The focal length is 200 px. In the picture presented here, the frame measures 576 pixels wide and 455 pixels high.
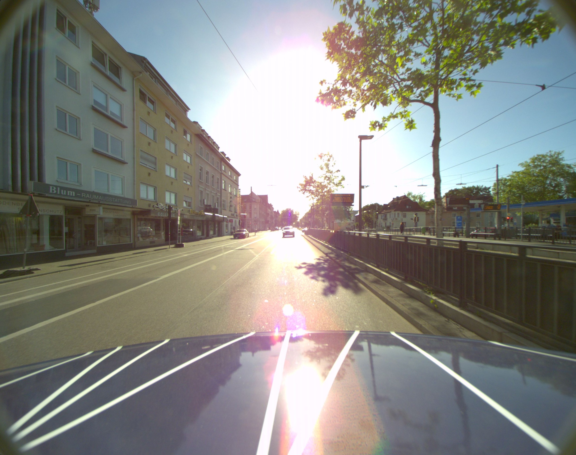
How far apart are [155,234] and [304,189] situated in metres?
14.9

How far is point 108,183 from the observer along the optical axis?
14163 mm

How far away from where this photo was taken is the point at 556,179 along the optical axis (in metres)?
42.7

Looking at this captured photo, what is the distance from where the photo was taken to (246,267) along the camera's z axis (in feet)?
28.6

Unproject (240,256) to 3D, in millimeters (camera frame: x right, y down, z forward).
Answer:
(-2999, 1608, 12427)

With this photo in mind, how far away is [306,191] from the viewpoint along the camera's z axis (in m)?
17.5

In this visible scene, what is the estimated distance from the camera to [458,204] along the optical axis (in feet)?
55.1

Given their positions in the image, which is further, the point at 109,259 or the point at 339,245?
the point at 109,259

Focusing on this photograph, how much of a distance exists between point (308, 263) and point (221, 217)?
26615 millimetres

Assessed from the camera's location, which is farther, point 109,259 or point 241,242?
point 241,242

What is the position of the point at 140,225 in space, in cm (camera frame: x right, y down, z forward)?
(-1286, -34, 1753)

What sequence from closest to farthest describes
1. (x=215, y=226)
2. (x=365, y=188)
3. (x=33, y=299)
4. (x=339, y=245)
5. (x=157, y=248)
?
1. (x=33, y=299)
2. (x=339, y=245)
3. (x=157, y=248)
4. (x=365, y=188)
5. (x=215, y=226)

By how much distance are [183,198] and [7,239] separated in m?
15.5

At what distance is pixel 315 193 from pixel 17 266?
16996 mm

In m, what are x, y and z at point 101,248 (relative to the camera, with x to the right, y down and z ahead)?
(-12.60, 1.25, 13.55)

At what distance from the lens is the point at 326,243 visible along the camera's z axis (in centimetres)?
1406

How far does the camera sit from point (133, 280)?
7.12 meters

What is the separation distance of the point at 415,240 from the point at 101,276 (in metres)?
22.8

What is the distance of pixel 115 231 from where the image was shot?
15623mm

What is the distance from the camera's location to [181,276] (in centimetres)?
742

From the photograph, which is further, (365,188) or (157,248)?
(365,188)

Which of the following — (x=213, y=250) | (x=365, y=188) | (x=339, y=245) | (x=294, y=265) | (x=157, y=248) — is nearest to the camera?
(x=294, y=265)

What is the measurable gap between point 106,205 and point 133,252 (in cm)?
364
